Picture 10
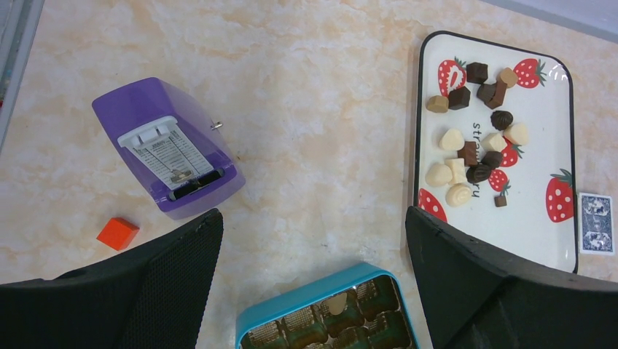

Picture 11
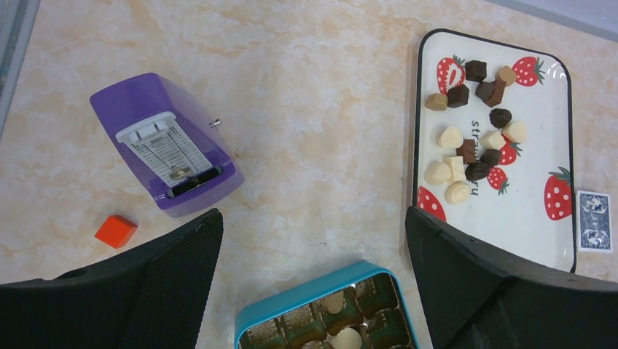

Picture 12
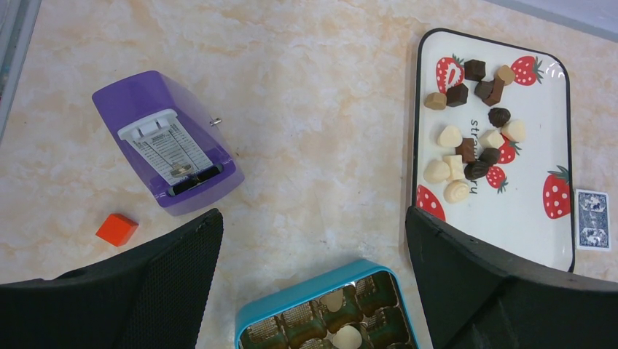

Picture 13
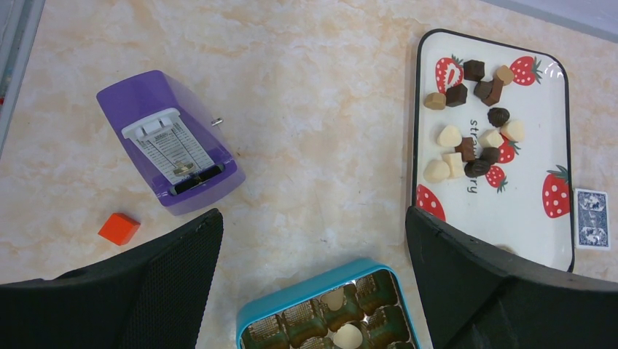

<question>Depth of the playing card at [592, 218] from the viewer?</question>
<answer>~468 millimetres.</answer>
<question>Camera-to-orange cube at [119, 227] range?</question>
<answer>~320 millimetres.</answer>
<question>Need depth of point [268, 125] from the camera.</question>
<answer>~393 millimetres.</answer>
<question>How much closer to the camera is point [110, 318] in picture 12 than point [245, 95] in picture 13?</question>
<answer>324 millimetres.</answer>
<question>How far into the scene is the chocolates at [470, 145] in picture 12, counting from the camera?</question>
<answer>~434 millimetres.</answer>
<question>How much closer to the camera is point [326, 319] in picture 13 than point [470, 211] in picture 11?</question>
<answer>72 millimetres.</answer>
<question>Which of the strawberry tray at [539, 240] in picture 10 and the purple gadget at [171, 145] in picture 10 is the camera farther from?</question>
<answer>The strawberry tray.</answer>
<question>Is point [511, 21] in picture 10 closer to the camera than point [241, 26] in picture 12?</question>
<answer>No.</answer>
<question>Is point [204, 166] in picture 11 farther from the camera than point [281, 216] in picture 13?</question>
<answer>No.</answer>
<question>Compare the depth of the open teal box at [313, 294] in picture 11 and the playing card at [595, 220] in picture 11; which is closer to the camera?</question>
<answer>The open teal box.</answer>
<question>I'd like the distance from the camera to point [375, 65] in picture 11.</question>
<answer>~431 millimetres.</answer>
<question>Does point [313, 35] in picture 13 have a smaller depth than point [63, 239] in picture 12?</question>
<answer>No.</answer>
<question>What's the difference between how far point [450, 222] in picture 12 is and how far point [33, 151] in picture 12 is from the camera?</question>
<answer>~99 millimetres.</answer>
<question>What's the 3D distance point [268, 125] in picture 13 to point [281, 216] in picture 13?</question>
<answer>~114 millimetres.</answer>
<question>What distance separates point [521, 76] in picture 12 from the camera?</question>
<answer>~484 millimetres.</answer>
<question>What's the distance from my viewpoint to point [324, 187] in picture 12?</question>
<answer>~397 millimetres.</answer>
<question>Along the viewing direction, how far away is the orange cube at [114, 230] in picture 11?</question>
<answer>~315 millimetres.</answer>
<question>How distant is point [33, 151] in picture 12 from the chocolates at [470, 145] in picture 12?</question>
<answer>~524 millimetres.</answer>
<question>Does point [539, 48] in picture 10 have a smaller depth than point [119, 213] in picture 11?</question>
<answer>No.</answer>
